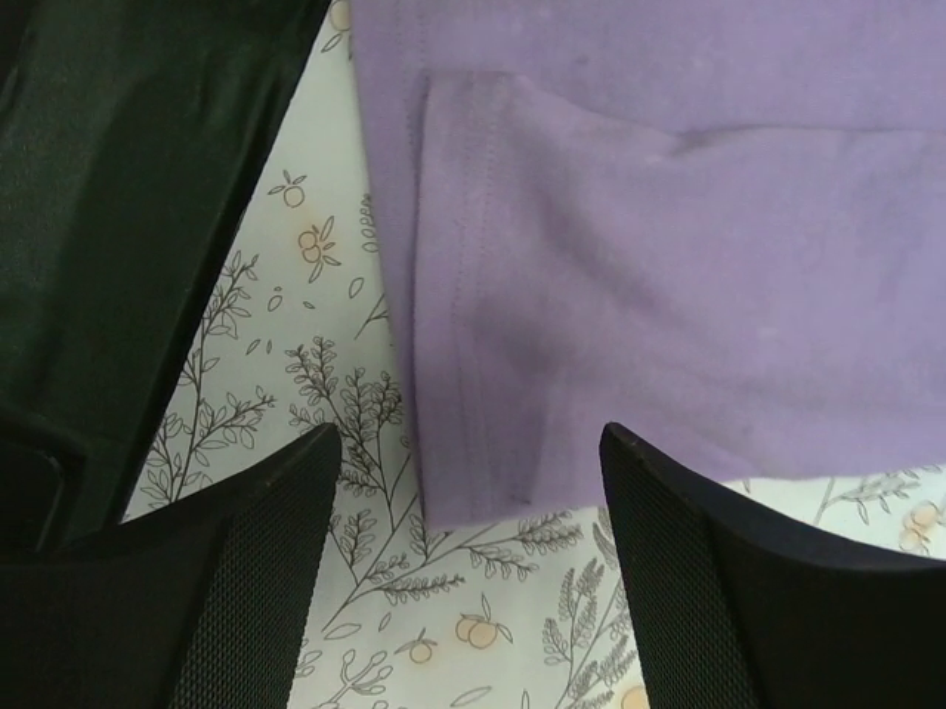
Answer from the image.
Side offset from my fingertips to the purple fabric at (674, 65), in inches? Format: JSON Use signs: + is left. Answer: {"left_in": -2.4}
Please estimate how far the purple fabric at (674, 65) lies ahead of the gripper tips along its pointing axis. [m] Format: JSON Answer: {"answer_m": 0.098}
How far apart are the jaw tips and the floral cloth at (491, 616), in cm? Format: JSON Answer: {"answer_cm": 7.3}
